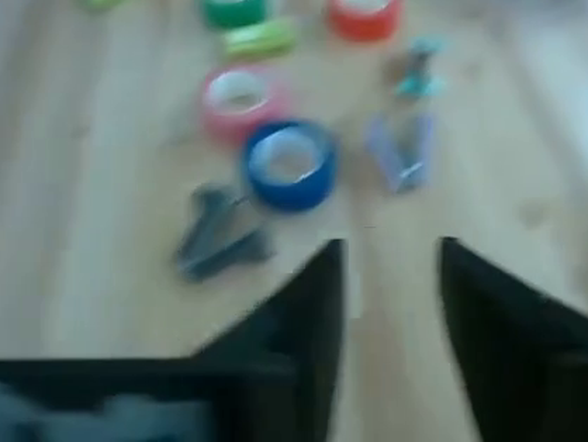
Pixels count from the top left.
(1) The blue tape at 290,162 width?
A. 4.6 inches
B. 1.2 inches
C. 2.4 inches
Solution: C
